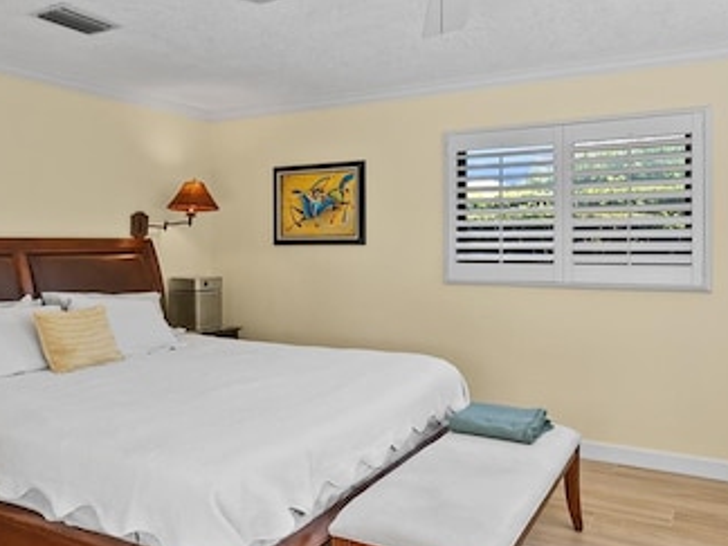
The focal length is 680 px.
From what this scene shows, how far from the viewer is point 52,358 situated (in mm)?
3274

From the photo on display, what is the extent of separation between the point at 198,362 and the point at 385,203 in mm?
2020

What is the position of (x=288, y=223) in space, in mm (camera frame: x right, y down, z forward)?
(-611, -394, 5384)

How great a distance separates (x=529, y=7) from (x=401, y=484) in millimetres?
2276

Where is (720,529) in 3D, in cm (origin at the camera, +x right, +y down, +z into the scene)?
(166, 120, 344)

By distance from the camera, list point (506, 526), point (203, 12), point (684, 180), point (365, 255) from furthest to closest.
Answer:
point (365, 255) → point (684, 180) → point (203, 12) → point (506, 526)

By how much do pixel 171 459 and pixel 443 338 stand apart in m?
2.95

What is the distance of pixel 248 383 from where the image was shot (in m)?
3.09

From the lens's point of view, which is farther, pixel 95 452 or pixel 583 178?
pixel 583 178

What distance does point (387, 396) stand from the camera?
301 cm

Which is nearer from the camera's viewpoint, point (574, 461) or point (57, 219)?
point (574, 461)

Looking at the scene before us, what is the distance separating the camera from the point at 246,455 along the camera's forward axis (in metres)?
2.16

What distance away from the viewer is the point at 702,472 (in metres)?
4.17

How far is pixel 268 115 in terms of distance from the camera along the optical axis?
5.45 meters

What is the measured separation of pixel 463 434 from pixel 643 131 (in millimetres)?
2260

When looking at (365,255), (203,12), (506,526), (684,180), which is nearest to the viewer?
(506,526)

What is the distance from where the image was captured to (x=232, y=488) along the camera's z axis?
2.01 m

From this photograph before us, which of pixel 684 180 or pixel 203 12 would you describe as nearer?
pixel 203 12

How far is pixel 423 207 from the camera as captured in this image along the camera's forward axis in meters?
4.84

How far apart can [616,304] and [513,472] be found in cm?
208

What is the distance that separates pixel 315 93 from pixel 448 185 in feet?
3.89

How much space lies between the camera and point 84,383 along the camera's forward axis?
3015 mm

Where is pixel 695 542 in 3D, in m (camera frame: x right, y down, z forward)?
(1.47, 1.21, 3.28)
